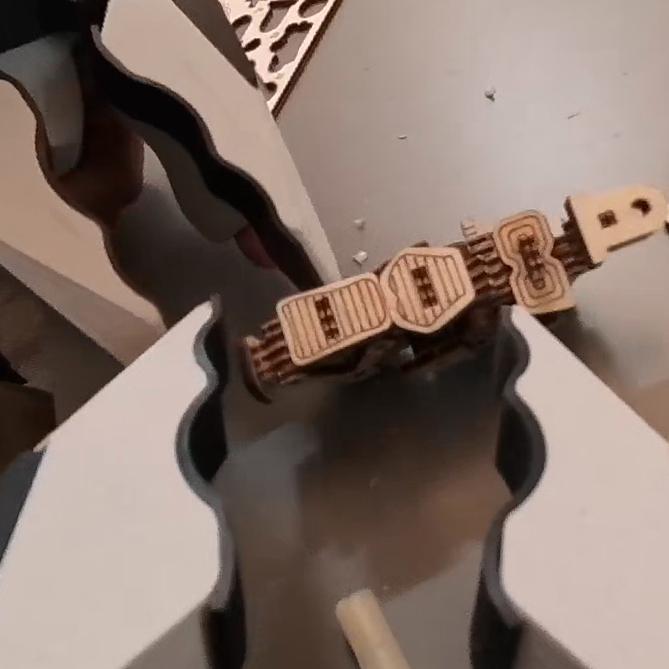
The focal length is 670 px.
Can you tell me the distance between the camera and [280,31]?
28.2 centimetres

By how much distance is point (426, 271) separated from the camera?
147 mm

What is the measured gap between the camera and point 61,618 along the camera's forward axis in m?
0.07

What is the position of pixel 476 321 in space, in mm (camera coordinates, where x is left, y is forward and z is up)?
(-34, 154, 2)

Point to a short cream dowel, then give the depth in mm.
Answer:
(383, 655), 143 mm

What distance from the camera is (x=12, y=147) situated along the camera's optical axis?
160 millimetres

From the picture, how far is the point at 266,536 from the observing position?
7.01 inches

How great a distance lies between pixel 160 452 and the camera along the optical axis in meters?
0.09

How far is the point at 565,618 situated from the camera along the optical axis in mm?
67

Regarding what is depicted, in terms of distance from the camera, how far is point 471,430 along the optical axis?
6.58 inches
